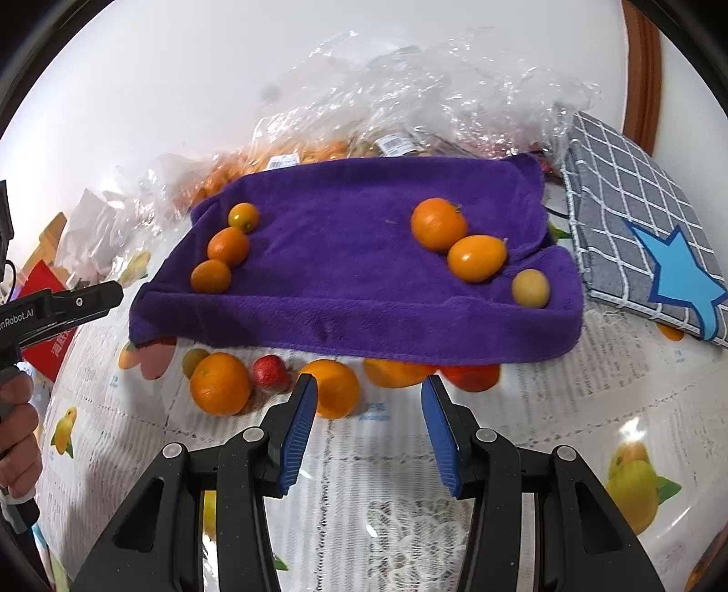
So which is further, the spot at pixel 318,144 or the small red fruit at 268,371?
The spot at pixel 318,144.
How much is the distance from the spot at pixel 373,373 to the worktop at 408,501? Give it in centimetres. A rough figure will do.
8 cm.
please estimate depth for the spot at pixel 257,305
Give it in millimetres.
161 mm.
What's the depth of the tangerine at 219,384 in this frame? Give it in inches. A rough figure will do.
5 in.
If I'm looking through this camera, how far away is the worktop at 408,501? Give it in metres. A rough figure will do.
0.11 m.
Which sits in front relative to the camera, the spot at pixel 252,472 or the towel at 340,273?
The spot at pixel 252,472.
